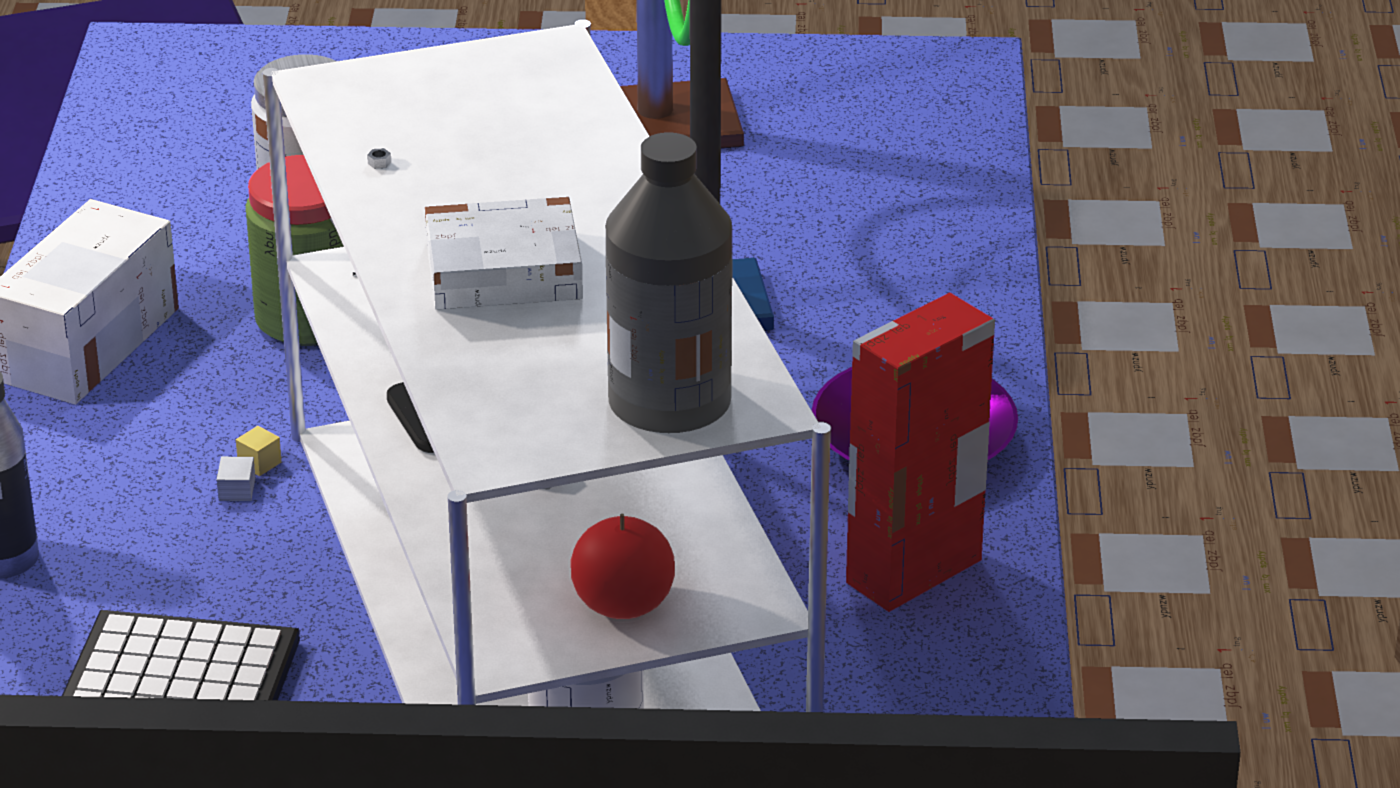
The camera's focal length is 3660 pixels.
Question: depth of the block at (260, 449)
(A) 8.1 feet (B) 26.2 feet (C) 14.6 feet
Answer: (A) 8.1 feet

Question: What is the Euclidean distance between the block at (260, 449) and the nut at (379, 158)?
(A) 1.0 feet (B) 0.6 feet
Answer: (A) 1.0 feet

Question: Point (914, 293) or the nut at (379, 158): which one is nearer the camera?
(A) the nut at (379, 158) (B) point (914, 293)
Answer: (A) the nut at (379, 158)

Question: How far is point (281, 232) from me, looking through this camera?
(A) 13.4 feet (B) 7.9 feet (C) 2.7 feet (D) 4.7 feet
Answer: (B) 7.9 feet

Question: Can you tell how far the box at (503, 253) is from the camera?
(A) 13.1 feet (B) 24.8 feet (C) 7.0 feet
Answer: (C) 7.0 feet

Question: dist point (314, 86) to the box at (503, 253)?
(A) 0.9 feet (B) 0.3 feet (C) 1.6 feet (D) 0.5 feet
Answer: (A) 0.9 feet

